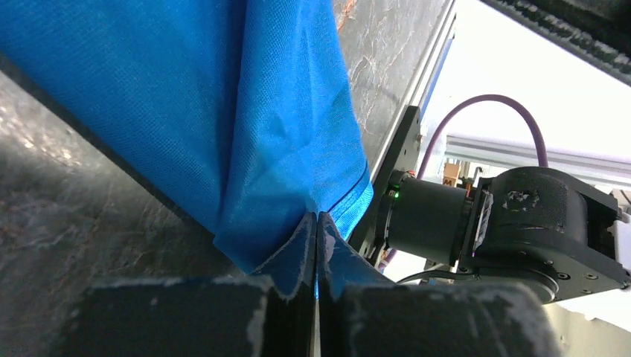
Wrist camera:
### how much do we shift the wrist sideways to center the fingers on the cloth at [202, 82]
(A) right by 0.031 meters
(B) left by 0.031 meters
B

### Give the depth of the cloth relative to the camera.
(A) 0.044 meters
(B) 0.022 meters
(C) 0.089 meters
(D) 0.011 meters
C

